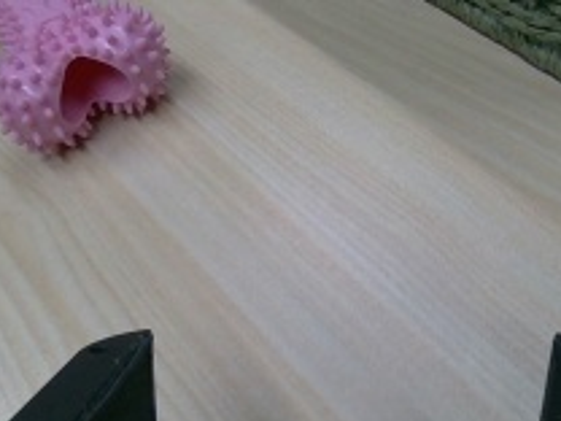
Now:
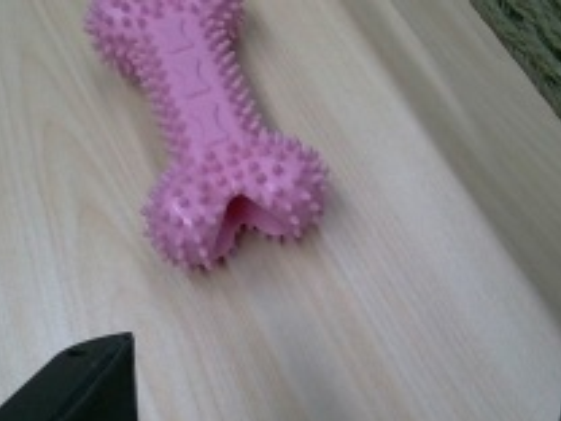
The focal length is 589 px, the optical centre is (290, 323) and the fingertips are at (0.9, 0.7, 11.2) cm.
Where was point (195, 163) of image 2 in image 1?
[29, 39]
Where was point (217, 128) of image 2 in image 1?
[47, 9]
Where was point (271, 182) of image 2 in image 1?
[103, 33]
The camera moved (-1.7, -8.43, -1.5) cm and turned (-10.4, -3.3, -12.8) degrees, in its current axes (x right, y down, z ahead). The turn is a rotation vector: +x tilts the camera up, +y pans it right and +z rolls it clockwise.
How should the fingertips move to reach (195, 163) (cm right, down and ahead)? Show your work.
Same point in image 1: (29, 39)
Lens distortion: small
Without the rotation = (29, 39) rotated by (10.4, 3.3, 12.8) degrees = (127, -153)
Parallax in y = -153 - 163 = -316 px
Pixels from centre = -153 - 323 = -476 px
Depth = (focal length · move down - pixels from centre · move ahead) / parallax = (589 · (-8.43) - (-476) · (-1.5)) / (-316) = (-4965.27 - 714) / (-316) = -5679.27 / (-316) = 18.0 cm
Right of the camera = (x - centre x) · depth / focal length = (195 - 290) · 18.0 / 589 = -2.9 cm
Down from the camera = (y - centre y) · depth / focal length = (163 - 323) · 18.0 / 589 = -4.9 cm
From the fingertips = (right, down, depth) - fingertips = (-2.9, -4.9, 18.0) - (0.9, 0.7, 11.2) = (-3.8, -5.6, 6.8) cm
Would closing now pinch that exact spot? no
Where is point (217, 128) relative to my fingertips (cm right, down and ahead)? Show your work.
Same point in image 1: (47, 9)
Lens distortion: small
Without the rotation = (47, 9) rotated by (10.4, 3.3, 12.8) degrees = (152, -186)
Parallax in y = -186 - 128 = -314 px
Pixels from centre = -186 - 323 = -509 px
Depth = (focal length · move down - pixels from centre · move ahead) / parallax = (589 · (-8.43) - (-509) · (-1.5)) / (-314) = (-4965.27 - 763.5) / (-314) = -5728.77 / (-314) = 18.2 cm
Right of the camera = (x - centre x) · depth / focal length = (217 - 290) · 18.2 / 589 = -2.3 cm
Down from the camera = (y - centre y) · depth / focal length = (128 - 323) · 18.2 / 589 = -6.0 cm
From the fingertips = (right, down, depth) - fingertips = (-2.3, -6.0, 18.2) - (0.9, 0.7, 11.2) = (-3.2, -6.7, 7.0) cm
Would closing now pinch that exact spot? no
